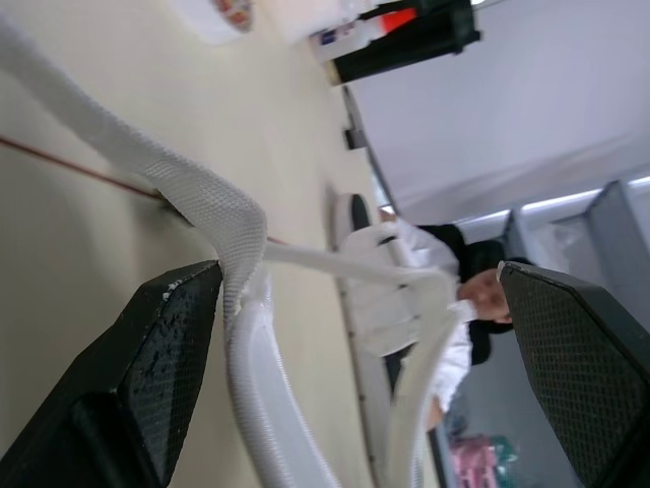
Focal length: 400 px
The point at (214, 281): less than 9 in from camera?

yes

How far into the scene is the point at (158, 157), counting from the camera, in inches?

Estimated at 3.4 in.

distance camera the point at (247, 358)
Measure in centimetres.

Roughly 8.0 cm from the viewpoint.

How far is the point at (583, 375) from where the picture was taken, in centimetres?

Close to 6.8 cm.

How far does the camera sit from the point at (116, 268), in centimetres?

The camera is 10.5 cm from the point at (116, 268).

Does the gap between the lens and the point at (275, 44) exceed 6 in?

yes

